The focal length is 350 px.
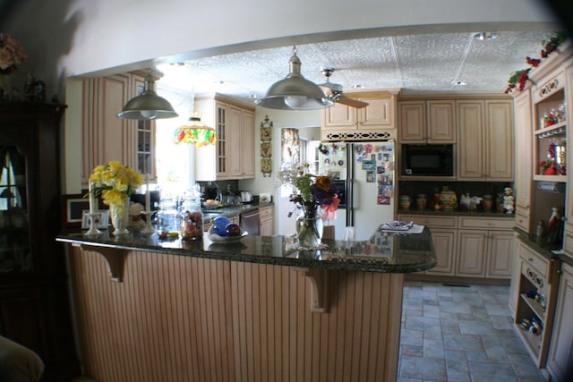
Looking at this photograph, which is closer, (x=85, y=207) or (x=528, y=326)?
(x=85, y=207)

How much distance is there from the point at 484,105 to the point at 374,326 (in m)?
3.81

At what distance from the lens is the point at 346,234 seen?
8.59 ft

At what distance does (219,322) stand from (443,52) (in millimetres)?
2658

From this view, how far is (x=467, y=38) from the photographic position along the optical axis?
8.45ft

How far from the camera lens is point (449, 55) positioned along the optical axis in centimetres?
294

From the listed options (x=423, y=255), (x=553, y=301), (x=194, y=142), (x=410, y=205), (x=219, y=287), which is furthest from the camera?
(x=410, y=205)

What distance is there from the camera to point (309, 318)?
1.67 metres

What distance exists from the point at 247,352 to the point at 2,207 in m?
1.83

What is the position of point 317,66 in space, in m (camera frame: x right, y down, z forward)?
(0.28, -1.15, 3.25)

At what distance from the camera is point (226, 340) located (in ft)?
6.05

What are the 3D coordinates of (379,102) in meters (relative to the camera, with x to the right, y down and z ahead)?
(1.14, -1.09, 4.34)

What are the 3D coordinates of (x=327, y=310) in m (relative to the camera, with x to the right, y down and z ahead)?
(0.19, 0.56, 1.63)

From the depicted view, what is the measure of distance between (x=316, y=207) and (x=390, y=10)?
983mm

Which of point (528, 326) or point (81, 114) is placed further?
point (528, 326)

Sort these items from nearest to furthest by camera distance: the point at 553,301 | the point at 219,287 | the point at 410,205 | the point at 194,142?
the point at 219,287, the point at 553,301, the point at 194,142, the point at 410,205

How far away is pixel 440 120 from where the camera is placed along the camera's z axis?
4.42 m

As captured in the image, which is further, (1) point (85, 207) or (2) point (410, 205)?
(2) point (410, 205)

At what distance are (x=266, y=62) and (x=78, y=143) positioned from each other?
166 centimetres

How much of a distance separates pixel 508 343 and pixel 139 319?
2.79 metres

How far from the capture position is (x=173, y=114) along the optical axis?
6.95ft

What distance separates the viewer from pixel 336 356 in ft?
5.40

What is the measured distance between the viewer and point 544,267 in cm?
235
